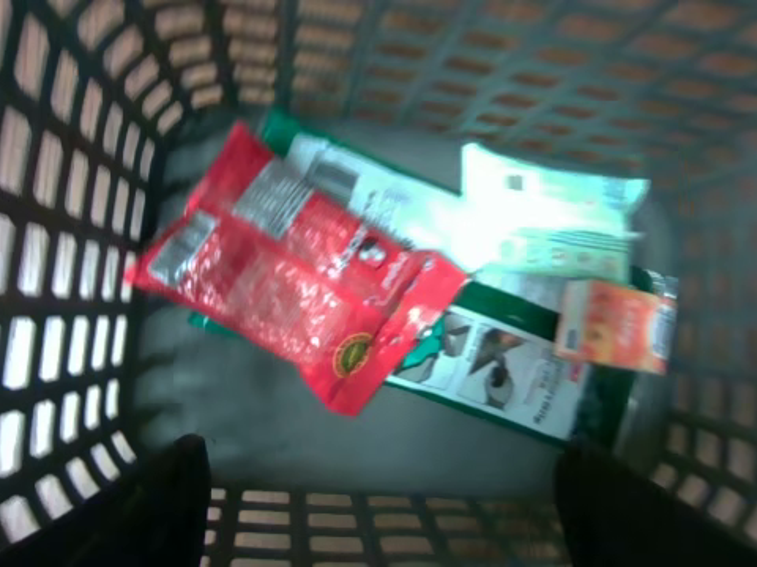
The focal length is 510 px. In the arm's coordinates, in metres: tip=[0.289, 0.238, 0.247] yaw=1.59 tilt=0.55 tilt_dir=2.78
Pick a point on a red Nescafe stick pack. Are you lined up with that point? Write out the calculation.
Red Nescafe stick pack: pixel (268, 259)
Spot straight below the gripper: (298, 361)
Offset right in the image ≈ -0.017 m
Offset up in the image ≈ 0.056 m
Image right, in the arm's axes = (cos(yaw), sin(yaw)) = (cos(1.59), sin(1.59)) = (-0.019, 1.000)
Image up, in the arm's axes = (-sin(yaw), cos(yaw)) = (-1.000, -0.019)
Move = offset right × image right + offset up × image up = -0.017 × (-0.019, 1.000) + 0.056 × (-1.000, -0.019) = (-0.056, -0.018) m
Target = tip + move = (0.289, 0.238) + (-0.056, -0.018) = (0.233, 0.220) m
Length of the move = √((-0.056)² + (-0.018)²) = 0.059 m
Lined up (within 0.02 m)? 0.059 ≥ 0.02, so no
